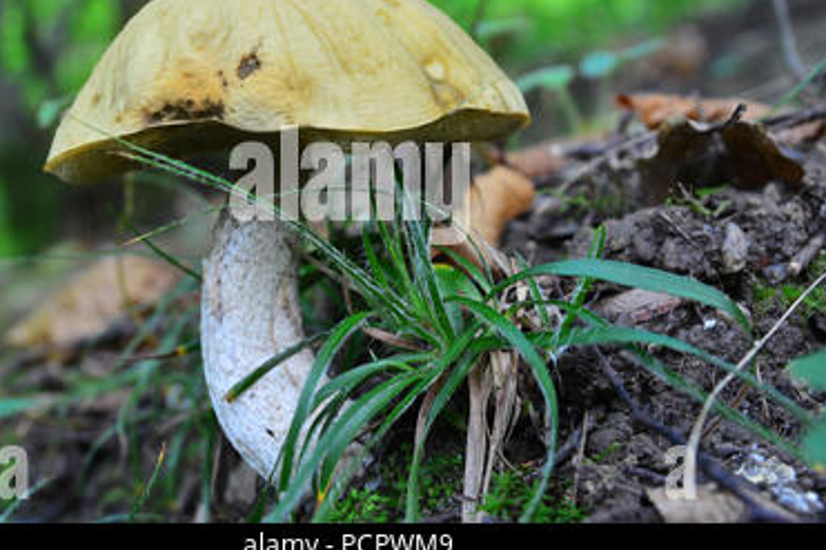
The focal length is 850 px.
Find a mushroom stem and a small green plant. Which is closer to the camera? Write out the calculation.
Mushroom stem: pixel (252, 335), depth ≈ 24.1 cm
Small green plant: pixel (448, 348), depth ≈ 20.7 cm
Depths: 20.7 < 24.1
Answer: small green plant
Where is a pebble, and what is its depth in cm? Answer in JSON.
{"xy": [780, 484], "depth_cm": 17.6}
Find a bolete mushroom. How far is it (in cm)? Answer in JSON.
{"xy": [268, 90], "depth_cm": 20.2}
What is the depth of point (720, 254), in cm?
23.5
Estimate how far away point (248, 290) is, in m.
0.25
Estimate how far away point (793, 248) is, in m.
0.24
